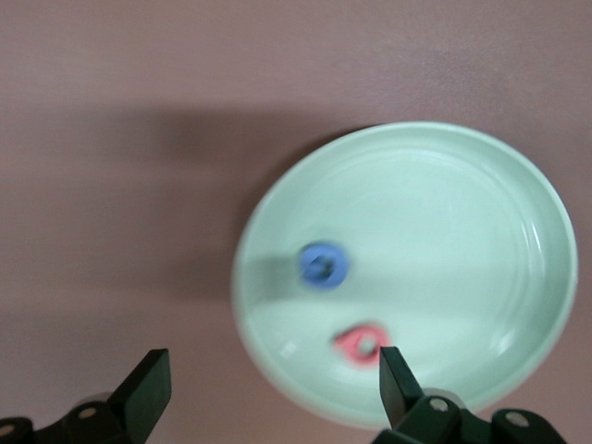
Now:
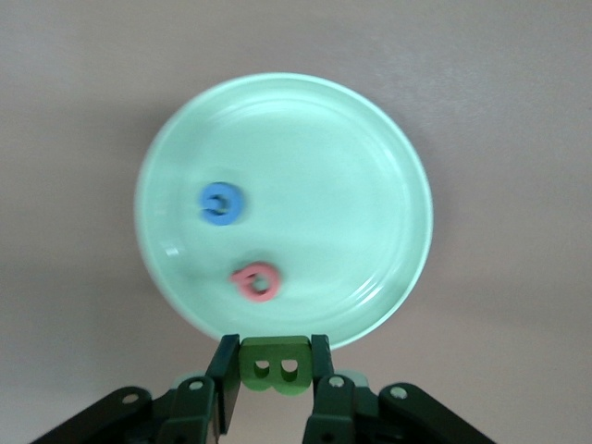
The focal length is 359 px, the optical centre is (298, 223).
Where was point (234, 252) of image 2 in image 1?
[336, 314]
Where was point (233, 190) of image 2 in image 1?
[337, 250]
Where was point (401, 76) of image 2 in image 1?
[530, 109]
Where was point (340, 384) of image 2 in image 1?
on the gripper
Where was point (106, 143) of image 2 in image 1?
[187, 207]
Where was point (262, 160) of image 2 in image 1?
[369, 213]
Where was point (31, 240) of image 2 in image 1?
[102, 316]
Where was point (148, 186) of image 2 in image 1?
[246, 256]
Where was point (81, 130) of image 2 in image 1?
[157, 195]
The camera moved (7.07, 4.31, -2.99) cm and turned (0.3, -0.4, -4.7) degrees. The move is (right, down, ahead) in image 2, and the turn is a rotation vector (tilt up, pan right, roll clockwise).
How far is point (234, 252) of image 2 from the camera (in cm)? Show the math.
Same point in image 1: (336, 314)
Lens distortion: small
Without the rotation = (336, 314) rotated by (-0.3, 0.4, 4.7) degrees = (331, 319)
Parallax in x = 331 − 234 = 97 px
Pixels from centre = 331 − 298 = 33 px
Depth = (focal length × move right − pixels from centre × move ahead) / parallax = (359 × 7.07 − 33 × (-2.99)) / 97 = (2538.13 − (-98.67)) / 97 = 2636.8 / 97 = 27.2 cm
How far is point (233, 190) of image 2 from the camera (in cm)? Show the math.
Same point in image 1: (337, 250)
Lens distortion: small
Without the rotation = (337, 250) rotated by (-0.3, 0.4, 4.7) degrees = (337, 255)
Parallax in x = 337 − 233 = 104 px
Pixels from centre = 337 − 298 = 39 px
Depth = (focal length × move right − pixels from centre × move ahead) / parallax = (359 × 7.07 − 39 × (-2.99)) / 104 = (2538.13 − (-116.61)) / 104 = 2654.74 / 104 = 25.5 cm
